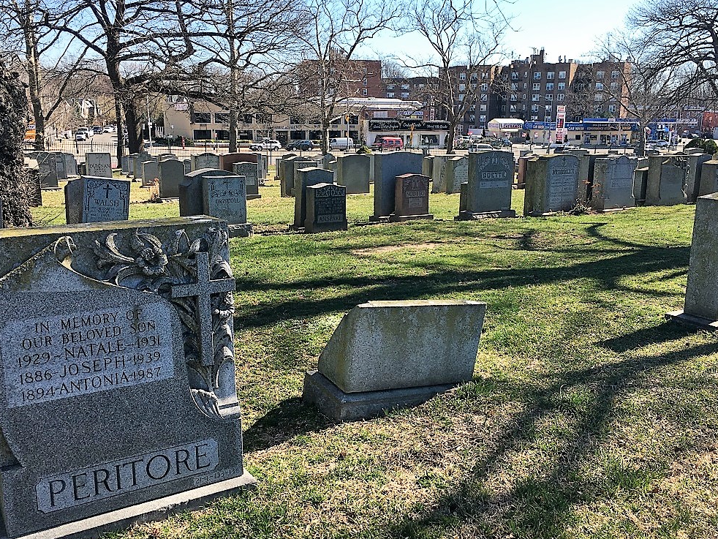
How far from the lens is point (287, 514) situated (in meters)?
3.63

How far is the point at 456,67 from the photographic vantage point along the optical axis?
46087mm

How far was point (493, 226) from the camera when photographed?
14.4 metres

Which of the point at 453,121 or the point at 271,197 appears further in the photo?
the point at 453,121

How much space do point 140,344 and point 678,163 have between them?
18795 mm

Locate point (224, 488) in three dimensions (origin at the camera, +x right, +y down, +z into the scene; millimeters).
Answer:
(-790, 1293, 3788)

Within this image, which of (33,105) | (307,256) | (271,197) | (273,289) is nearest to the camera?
(273,289)

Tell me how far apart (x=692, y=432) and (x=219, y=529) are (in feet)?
10.9

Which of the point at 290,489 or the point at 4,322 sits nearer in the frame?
the point at 4,322

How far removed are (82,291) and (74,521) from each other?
1.25 metres

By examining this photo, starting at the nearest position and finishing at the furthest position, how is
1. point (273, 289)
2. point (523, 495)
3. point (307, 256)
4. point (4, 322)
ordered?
point (4, 322) → point (523, 495) → point (273, 289) → point (307, 256)

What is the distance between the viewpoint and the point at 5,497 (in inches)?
128

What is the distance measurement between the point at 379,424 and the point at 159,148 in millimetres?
57730

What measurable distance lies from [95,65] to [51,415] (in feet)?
94.8

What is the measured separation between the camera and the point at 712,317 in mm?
6741

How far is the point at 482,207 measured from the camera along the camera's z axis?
15.6 meters

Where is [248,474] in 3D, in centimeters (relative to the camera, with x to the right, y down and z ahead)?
(-68, 127, 400)

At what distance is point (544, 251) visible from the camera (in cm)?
1133

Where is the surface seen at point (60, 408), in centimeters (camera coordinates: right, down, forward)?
(-152, 71, 331)

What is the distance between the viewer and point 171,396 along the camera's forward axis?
3.62m

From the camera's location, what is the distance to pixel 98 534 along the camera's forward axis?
342 centimetres

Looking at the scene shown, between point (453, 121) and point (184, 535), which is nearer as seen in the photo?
point (184, 535)

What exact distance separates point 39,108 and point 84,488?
2700 cm
